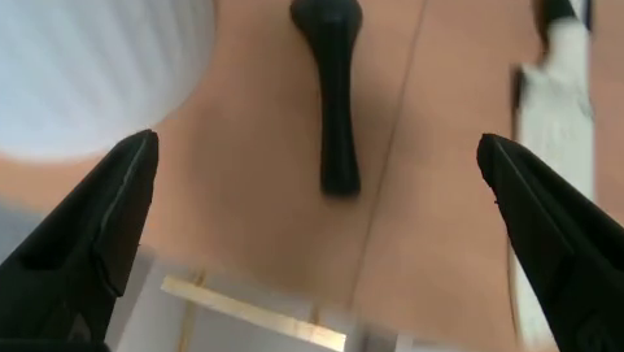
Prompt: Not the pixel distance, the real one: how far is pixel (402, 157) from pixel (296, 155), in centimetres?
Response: around 6.3 centimetres

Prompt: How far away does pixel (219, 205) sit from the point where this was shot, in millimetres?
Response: around 232 millimetres

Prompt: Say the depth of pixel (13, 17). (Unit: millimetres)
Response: around 140 millimetres

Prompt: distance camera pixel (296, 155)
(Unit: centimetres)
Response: around 24.8 centimetres

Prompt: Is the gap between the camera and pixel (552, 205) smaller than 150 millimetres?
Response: yes

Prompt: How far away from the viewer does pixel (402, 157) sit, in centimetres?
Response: around 25.5 centimetres

